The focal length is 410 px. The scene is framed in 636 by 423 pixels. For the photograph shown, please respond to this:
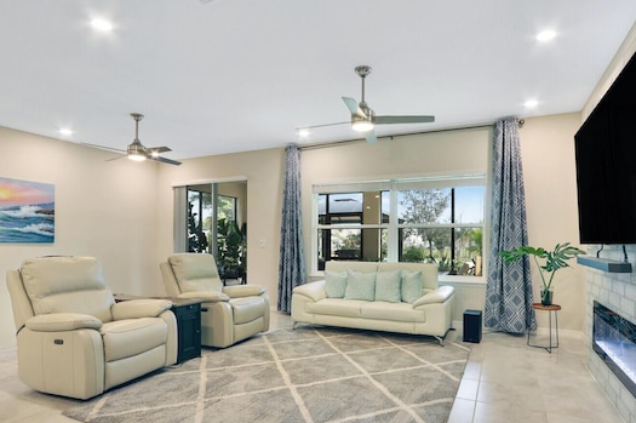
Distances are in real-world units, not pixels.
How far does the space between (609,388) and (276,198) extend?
5143 mm

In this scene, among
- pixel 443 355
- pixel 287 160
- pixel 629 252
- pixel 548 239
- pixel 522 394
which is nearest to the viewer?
pixel 629 252

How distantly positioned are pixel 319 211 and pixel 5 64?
14.2 feet

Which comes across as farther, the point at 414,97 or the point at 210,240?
the point at 210,240

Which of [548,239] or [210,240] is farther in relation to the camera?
[210,240]

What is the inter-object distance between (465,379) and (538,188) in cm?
287

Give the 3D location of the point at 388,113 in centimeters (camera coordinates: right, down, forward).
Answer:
(87, -120, 501)

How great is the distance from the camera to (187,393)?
10.5ft

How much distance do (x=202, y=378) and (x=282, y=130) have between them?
3561mm

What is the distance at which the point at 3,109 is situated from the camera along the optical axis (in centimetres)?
485

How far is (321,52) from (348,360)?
2927mm

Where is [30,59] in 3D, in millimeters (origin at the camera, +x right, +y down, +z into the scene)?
(-2484, -1309, 3638)

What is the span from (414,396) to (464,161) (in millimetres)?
3542

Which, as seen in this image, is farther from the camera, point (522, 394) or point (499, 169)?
point (499, 169)

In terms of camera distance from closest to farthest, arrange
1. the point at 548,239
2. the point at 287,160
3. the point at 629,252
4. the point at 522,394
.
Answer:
the point at 629,252 < the point at 522,394 < the point at 548,239 < the point at 287,160

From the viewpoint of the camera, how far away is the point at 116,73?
3.94 meters

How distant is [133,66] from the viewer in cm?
379

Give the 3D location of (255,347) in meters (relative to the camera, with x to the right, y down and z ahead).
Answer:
(-0.71, 1.54, 4.59)

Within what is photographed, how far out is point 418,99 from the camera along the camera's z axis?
14.9ft

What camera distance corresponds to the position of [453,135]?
570cm

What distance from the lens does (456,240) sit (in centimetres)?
576

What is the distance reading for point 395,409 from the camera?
2880 mm

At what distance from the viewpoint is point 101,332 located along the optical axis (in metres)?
3.21
